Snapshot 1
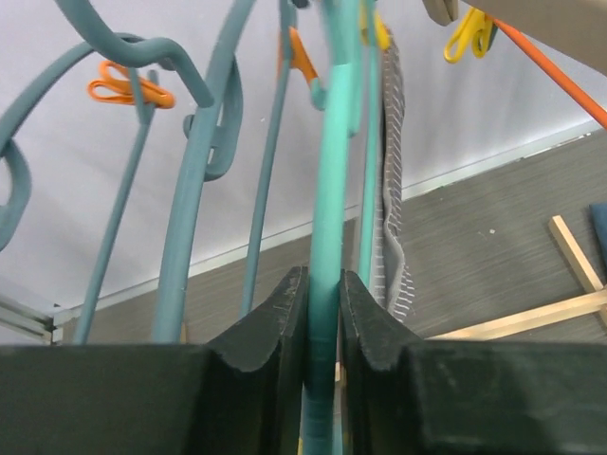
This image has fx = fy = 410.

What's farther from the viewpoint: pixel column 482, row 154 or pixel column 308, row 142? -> pixel column 482, row 154
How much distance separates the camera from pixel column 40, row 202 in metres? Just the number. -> 0.534
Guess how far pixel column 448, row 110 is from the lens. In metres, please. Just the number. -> 0.588
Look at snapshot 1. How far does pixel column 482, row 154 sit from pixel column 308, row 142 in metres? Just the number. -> 0.319
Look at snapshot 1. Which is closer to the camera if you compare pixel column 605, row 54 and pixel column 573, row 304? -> pixel column 605, row 54
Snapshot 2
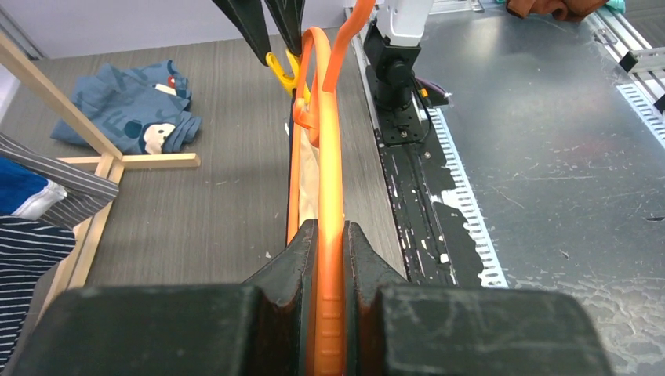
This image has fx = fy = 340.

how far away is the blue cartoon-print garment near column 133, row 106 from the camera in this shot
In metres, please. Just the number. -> 0.606
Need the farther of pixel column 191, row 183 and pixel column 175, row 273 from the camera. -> pixel column 191, row 183
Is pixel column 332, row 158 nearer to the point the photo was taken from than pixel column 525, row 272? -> yes
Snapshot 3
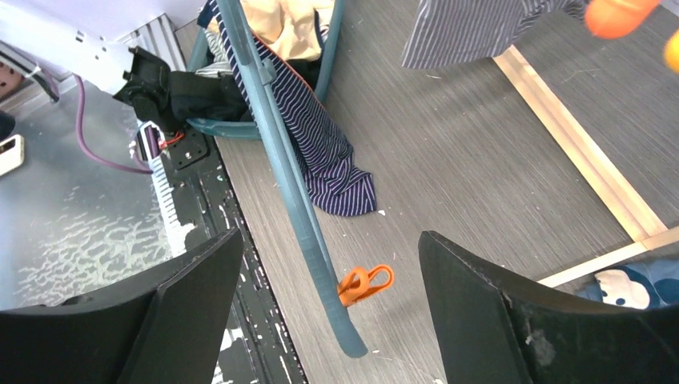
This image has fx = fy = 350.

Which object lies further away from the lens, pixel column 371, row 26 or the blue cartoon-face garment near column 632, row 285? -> pixel column 371, row 26
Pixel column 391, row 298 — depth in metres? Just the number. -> 0.458
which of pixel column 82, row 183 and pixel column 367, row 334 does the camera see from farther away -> pixel column 82, row 183
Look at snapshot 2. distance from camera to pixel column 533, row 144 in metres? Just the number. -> 0.569
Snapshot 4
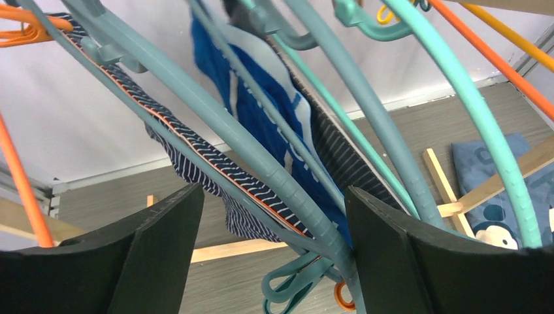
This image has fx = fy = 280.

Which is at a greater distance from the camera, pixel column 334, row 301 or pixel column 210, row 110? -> pixel column 334, row 301
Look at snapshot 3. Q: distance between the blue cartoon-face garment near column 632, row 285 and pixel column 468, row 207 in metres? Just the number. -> 0.192
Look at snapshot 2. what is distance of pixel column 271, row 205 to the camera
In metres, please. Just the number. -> 0.535
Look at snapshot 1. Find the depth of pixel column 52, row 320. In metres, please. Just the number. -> 0.729
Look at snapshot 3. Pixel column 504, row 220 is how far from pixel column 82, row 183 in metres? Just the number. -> 0.737
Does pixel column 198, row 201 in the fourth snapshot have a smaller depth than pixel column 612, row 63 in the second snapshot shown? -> yes
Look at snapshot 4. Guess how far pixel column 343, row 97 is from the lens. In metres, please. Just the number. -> 0.635
